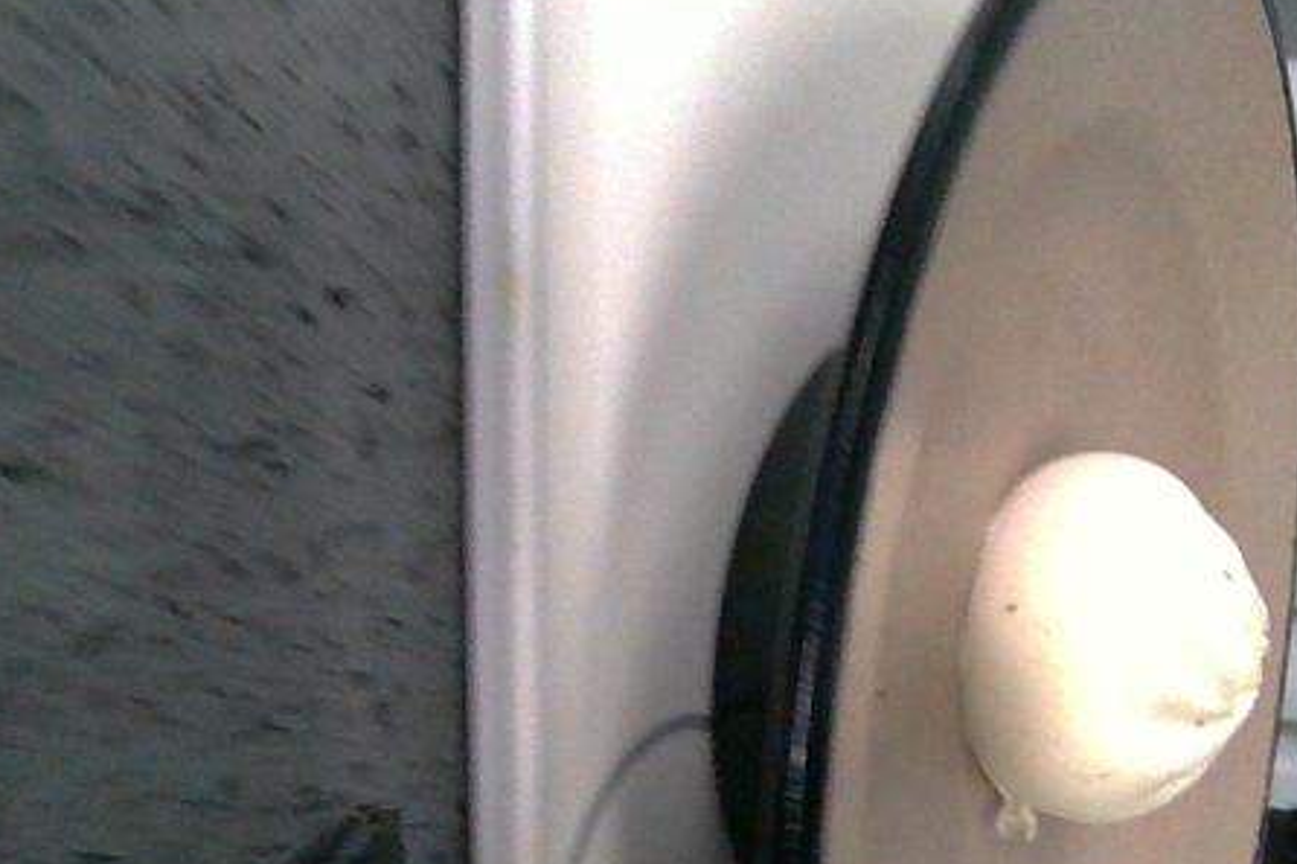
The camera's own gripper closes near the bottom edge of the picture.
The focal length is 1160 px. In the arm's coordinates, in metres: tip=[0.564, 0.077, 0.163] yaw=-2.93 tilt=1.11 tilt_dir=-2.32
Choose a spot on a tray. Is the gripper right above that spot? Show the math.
Tray: pixel (632, 222)
Spot straight below the gripper: (512, 804)
Error right in the picture ≈ 0.012 m
Error up in the picture ≈ 0.063 m
Picture right, in the arm's axes = (cos(yaw), sin(yaw)) = (cos(-2.93), sin(-2.93)) = (-0.978, -0.210)
Picture up, in the arm's axes = (-sin(yaw), cos(yaw)) = (0.210, -0.978)
Move = error right × picture right + error up × picture up = 0.012 × (-0.978, -0.210) + 0.063 × (0.210, -0.978) = (0.001, -0.064) m
New position = tip + move = (0.564, 0.077) + (0.001, -0.064) = (0.565, 0.013) m
Distance to move = √(0.001² + (-0.064)²) = 0.064 m
Lined up (within 0.02 m)? 0.064 ≥ 0.02, so no
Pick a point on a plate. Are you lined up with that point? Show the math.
Plate: pixel (1065, 280)
Spot straight below the gripper: (512, 804)
Error right in the picture ≈ 0.083 m
Error up in the picture ≈ 0.070 m
Picture right, in the arm's axes = (cos(yaw), sin(yaw)) = (cos(-2.93), sin(-2.93)) = (-0.978, -0.210)
Picture up, in the arm's axes = (-sin(yaw), cos(yaw)) = (0.210, -0.978)
Move = error right × picture right + error up × picture up = 0.083 × (-0.978, -0.210) + 0.070 × (0.210, -0.978) = (-0.066, -0.086) m
New position = tip + move = (0.564, 0.077) + (-0.066, -0.086) = (0.498, -0.009) m
Distance to move = √((-0.066)² + (-0.086)²) = 0.108 m
Lined up (within 0.02 m)? 0.108 ≥ 0.02, so no
